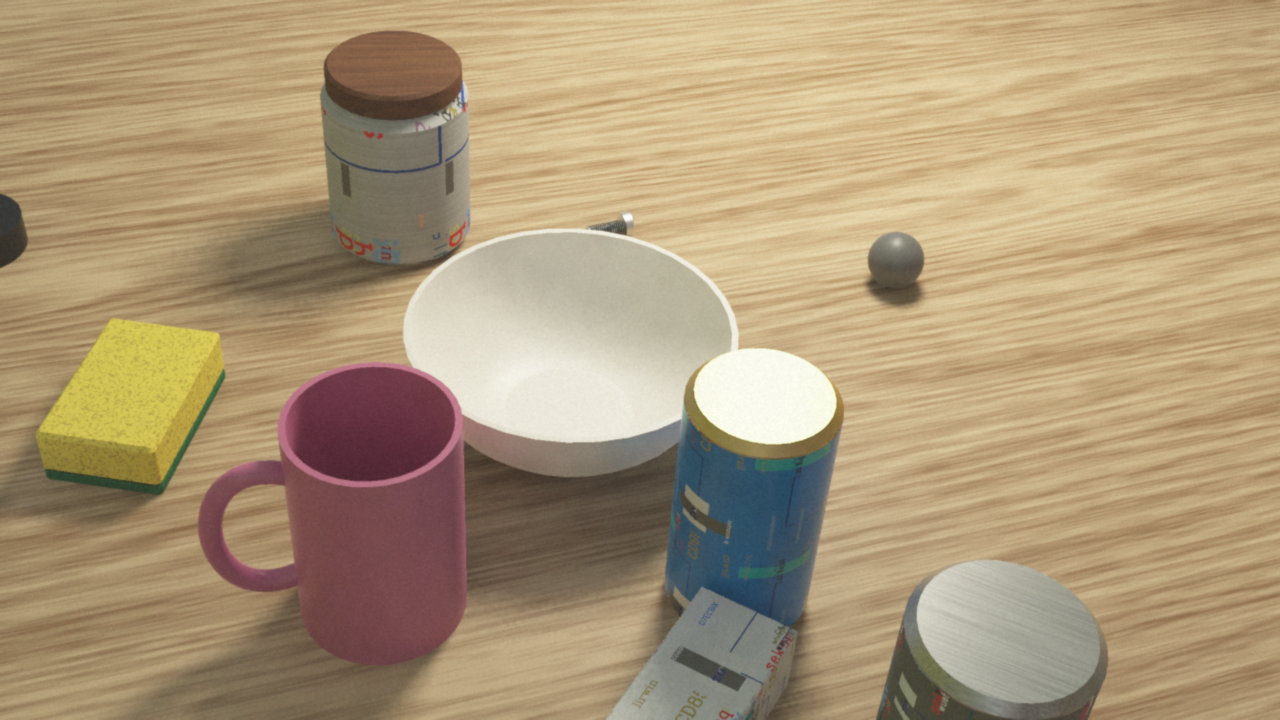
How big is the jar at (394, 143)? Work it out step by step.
Real span ≈ 13.0 cm
Endpoints: (393, 30), (397, 265)
Apparent span = √((397 − 393)² + (265 − 30)²) = 235 px
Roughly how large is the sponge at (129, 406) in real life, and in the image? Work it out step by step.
Real span ≈ 9.2 cm
Endpoints: (87, 484), (172, 327)
Apparent span = √((172 − 87)² + (484 − 327)²) = 179 px
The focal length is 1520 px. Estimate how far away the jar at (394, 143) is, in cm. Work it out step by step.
Depth = focal length × real span ÷ apparent span = 1520 × 13.0 ÷ 235 = 84.1 cm
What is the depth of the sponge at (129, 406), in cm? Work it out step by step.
Depth = focal length × real span ÷ apparent span = 1520 × 9.2 ÷ 179 = 78.1 cm
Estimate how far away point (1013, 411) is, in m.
0.81
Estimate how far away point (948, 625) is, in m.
0.55
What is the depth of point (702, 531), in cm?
63.9
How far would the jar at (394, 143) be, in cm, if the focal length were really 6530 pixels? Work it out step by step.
Depth = focal length × real span ÷ apparent span = 6530 × 13.0 ÷ 235 = 361.2 cm
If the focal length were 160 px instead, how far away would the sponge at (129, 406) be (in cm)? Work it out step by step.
Depth = focal length × real span ÷ apparent span = 160 × 9.2 ÷ 179 = 8.2 cm
